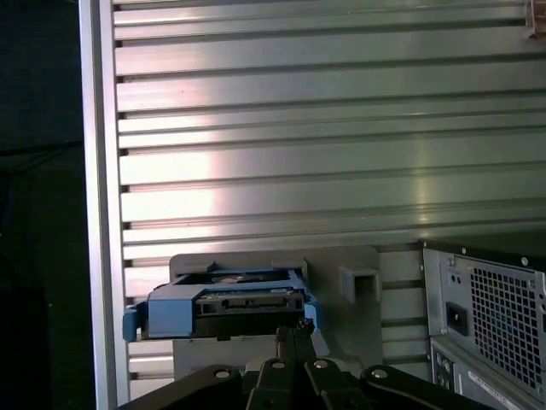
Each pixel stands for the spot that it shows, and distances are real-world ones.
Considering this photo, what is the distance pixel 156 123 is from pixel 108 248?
14.5 cm

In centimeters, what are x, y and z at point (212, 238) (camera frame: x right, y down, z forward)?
(-6.4, 3.2, 35.9)

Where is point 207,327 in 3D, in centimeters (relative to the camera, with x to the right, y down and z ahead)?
(-3.9, 7.2, 20.3)

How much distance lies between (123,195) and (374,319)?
29.6 centimetres

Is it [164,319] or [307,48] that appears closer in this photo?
[164,319]

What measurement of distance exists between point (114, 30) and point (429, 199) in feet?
1.275

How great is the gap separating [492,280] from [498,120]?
20.2cm

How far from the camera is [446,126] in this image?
363mm

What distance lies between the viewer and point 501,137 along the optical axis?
1.193ft

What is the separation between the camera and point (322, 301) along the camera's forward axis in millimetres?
352

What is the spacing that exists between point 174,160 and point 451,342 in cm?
33.4

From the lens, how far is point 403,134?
363mm

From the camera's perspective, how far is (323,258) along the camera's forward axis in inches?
13.94

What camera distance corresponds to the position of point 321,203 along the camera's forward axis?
1.183 feet

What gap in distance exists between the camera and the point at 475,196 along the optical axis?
362 millimetres

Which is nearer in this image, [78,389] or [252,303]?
[252,303]

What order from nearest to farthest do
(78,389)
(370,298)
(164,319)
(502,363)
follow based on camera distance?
(164,319), (502,363), (370,298), (78,389)

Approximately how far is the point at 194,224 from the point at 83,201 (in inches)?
39.19

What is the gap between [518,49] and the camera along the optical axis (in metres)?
0.364

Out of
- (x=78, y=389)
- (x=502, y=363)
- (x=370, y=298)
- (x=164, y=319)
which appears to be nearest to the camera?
(x=164, y=319)

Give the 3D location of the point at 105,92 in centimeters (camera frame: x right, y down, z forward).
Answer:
(-18.2, -12.6, 36.4)

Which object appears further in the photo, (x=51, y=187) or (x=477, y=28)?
(x=51, y=187)

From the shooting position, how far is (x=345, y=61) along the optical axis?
36.4 centimetres
